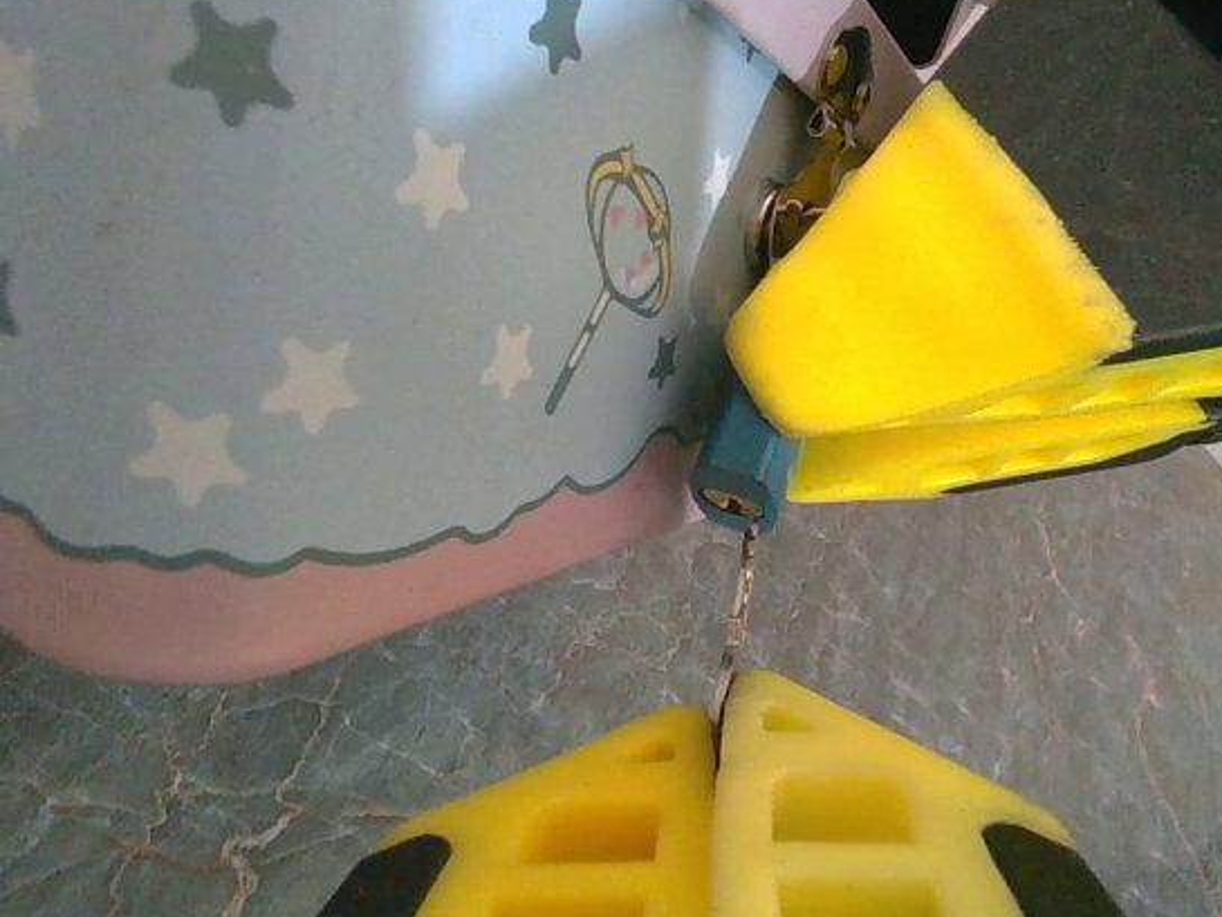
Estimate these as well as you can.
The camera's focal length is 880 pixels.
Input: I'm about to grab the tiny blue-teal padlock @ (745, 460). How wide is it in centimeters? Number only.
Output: 1.1
